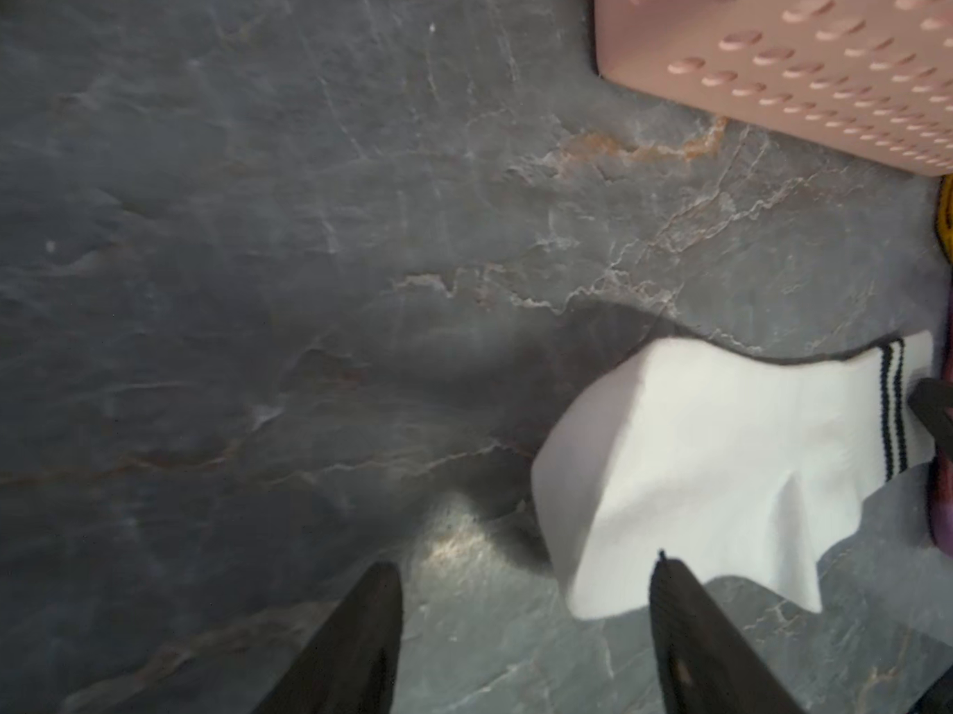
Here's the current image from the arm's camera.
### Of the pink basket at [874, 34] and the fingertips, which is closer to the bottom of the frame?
The fingertips

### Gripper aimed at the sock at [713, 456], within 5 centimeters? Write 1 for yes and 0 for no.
0

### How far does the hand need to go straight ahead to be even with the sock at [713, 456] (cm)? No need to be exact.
Approximately 6 centimeters

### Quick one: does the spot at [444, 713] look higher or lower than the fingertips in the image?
Lower

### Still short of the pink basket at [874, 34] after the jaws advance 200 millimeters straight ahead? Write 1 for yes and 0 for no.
0

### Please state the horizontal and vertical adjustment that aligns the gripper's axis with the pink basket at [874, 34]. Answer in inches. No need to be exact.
Right: 3 inches / up: 4 inches

